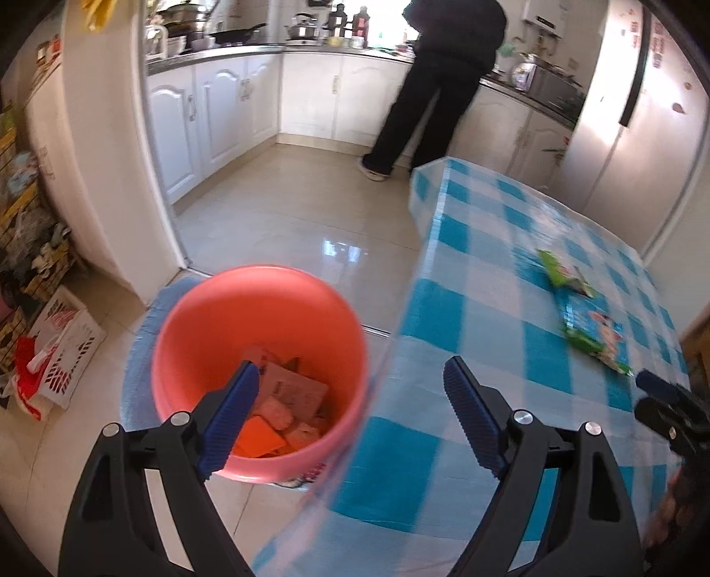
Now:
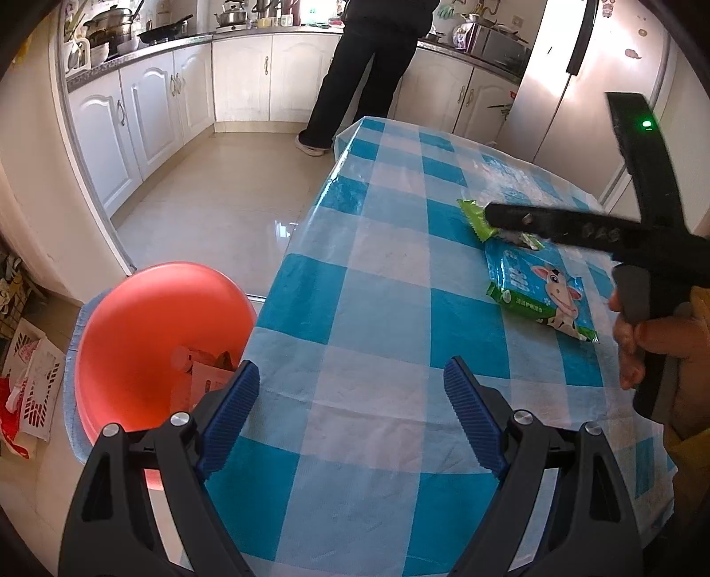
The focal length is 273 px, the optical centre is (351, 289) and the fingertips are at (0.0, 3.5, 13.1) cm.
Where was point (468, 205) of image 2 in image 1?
[544, 255]
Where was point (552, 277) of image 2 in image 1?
[603, 321]
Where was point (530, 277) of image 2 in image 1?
[587, 319]
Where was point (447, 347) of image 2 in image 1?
[535, 366]
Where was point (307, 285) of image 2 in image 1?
[438, 306]
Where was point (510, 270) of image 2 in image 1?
[575, 313]
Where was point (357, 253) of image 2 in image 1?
[471, 285]
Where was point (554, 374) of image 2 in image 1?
[601, 397]
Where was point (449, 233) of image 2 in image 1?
[531, 277]
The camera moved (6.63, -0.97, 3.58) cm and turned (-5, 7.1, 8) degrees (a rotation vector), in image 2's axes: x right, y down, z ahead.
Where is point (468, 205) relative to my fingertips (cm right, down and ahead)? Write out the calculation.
In image 1: (544, 255)
Lens distortion: too large to triangulate
Estimated depth ≈ 22.5 cm
Right of the camera ≈ 10.8 cm
Down from the camera ≈ -7.7 cm
Offset = (right, down, depth) - fingertips = (10.8, -7.7, 22.5) - (0.0, 3.5, 13.1) = (10.8, -11.2, 9.4) cm
Would the fingertips close on that exact spot? no
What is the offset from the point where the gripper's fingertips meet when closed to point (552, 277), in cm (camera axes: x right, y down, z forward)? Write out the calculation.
In image 1: (603, 321)
Lens distortion: too large to triangulate
Estimated depth ≈ 19.1 cm
Right of the camera ≈ 17.6 cm
Down from the camera ≈ -1.1 cm
Offset = (right, down, depth) - fingertips = (17.6, -1.1, 19.1) - (0.0, 3.5, 13.1) = (17.6, -4.6, 6.0) cm
Would the fingertips close on that exact spot? no
